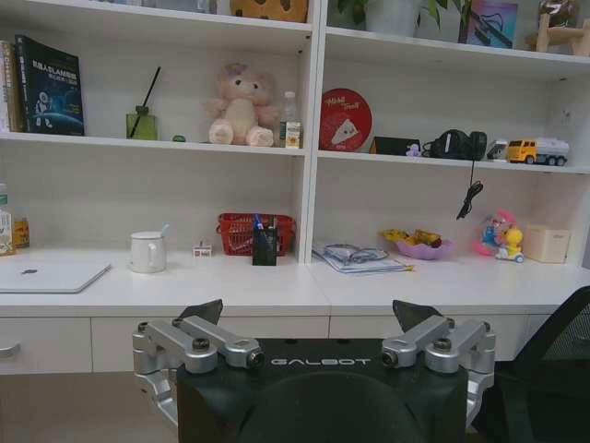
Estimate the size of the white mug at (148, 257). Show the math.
True span ≈ 10.6 cm
Edges: (148, 232), (148, 272)
Span in pixels = 272 − 232 = 40 px
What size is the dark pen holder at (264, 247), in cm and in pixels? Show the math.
True span ≈ 10.8 cm
Edges: (264, 264), (266, 228)
Span in pixels = √((266 − 264)² + (264 − 228)²) = 36 px
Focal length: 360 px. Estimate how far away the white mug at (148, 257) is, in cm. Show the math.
Depth = focal length × true span / span in pixels = 360 × 10.6 / 40 = 95.4 cm
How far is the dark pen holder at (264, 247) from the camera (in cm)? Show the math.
Depth = focal length × true span / span in pixels = 360 × 10.8 / 36 = 108.0 cm
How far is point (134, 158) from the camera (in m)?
1.226
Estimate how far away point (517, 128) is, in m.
1.398
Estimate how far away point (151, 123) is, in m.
1.176
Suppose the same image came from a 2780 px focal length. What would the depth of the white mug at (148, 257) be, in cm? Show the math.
Depth = focal length × true span / span in pixels = 2780 × 10.6 / 40 = 736.7 cm
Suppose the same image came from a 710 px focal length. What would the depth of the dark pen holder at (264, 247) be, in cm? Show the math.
Depth = focal length × true span / span in pixels = 710 × 10.8 / 36 = 213.0 cm
